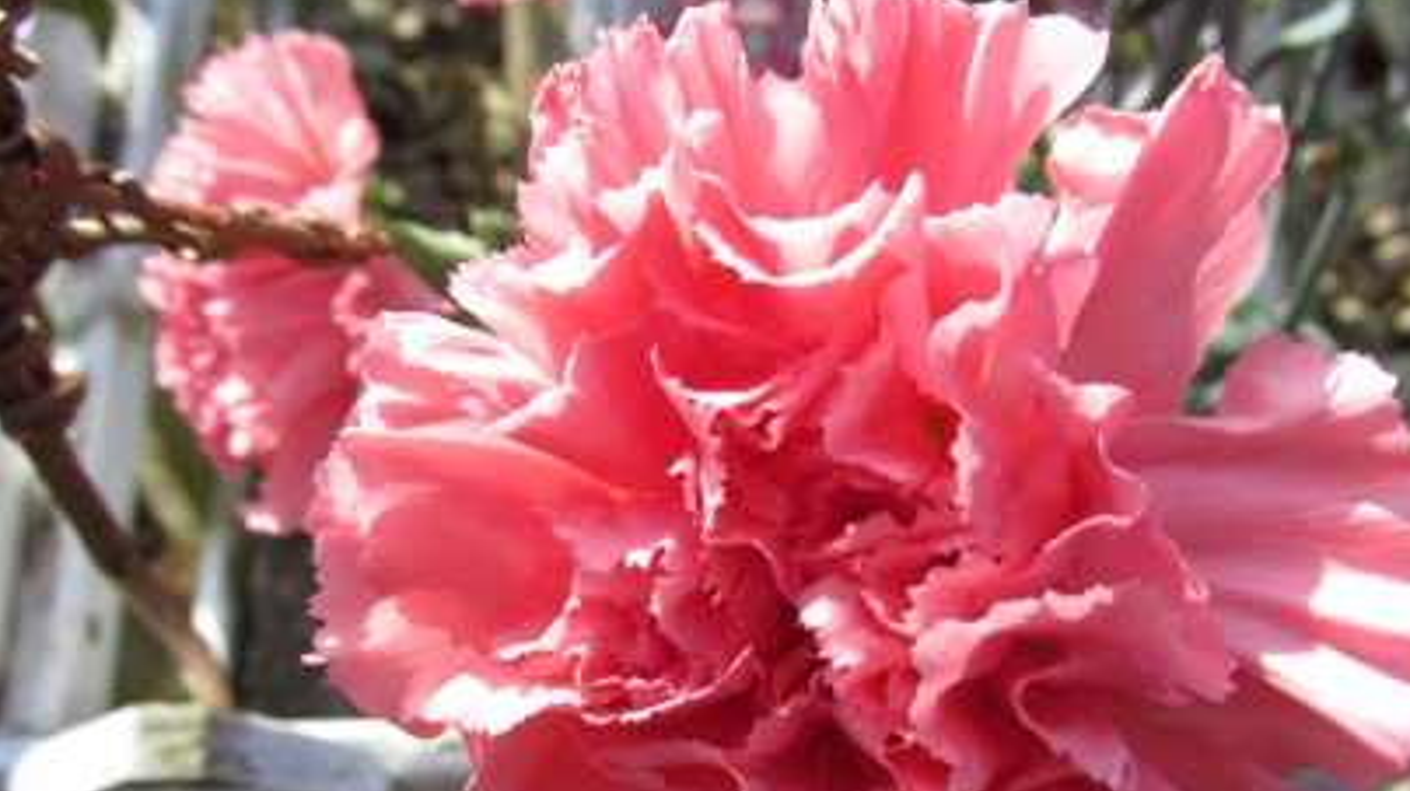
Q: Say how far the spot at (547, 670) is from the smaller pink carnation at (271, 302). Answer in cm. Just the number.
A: 8.2
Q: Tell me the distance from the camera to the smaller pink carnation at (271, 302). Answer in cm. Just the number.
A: 24.3
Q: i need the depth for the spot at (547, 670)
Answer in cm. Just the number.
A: 18.5
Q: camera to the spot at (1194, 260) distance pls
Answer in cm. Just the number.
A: 18.7
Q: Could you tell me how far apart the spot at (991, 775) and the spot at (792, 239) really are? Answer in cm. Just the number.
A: 5.2
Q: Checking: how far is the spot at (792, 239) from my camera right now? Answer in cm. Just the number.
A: 18.0
